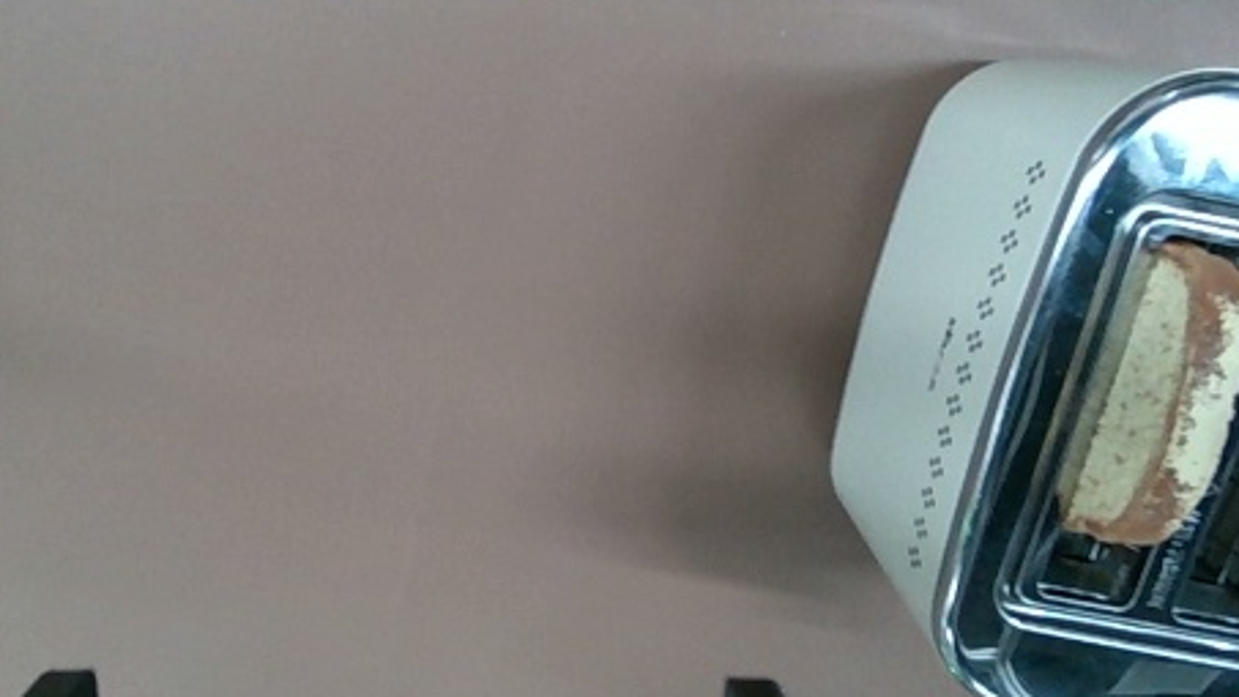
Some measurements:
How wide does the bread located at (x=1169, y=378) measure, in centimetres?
4.7 cm
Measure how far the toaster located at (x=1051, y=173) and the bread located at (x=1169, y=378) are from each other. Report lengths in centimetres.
8.2 cm
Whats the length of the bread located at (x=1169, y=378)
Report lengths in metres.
0.101 m
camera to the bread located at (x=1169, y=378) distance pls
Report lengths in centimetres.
34.0 cm
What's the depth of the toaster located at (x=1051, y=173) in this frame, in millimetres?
375 mm
